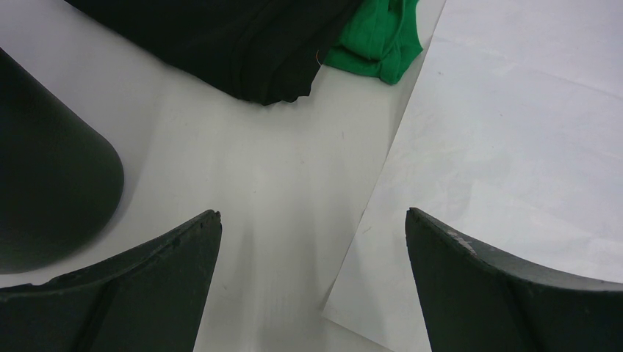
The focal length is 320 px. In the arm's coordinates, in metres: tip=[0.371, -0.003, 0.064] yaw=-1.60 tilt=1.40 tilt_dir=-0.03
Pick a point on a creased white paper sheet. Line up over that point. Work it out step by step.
Creased white paper sheet: at (505, 161)
Where the gripper would land: (312, 249)
Gap right in the image ≈ 0.138 m
Gap up in the image ≈ 0.062 m
Image right, in the arm's axes = (cos(yaw), sin(yaw)) = (cos(-1.60), sin(-1.60)) = (-0.029, -1.000)
Image up, in the arm's axes = (-sin(yaw), cos(yaw)) = (1.000, -0.029)
Move = gap right × image right + gap up × image up = 0.138 × (-0.029, -1.000) + 0.062 × (1.000, -0.029) = (0.058, -0.140) m
New position = tip + move = (0.371, -0.003) + (0.058, -0.140) = (0.429, -0.143) m
Distance to move = √(0.058² + (-0.140)²) = 0.152 m
Lined up before the move (within 0.02 m)? 0.152 ≥ 0.02, so no
